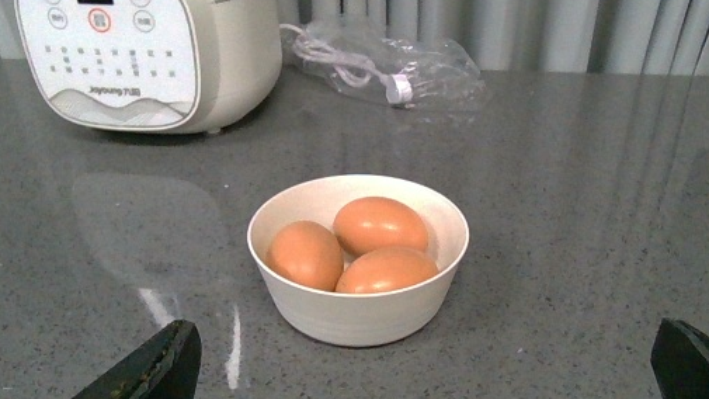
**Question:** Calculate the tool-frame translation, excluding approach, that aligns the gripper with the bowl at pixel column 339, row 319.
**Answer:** Left by 24mm, down by 112mm

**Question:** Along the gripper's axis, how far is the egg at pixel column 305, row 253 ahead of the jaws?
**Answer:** 166mm

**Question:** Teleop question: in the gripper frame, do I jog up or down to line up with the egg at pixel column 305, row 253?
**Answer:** Down

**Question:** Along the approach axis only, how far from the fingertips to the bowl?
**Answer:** 132mm

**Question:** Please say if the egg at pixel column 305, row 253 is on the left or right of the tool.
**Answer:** Left

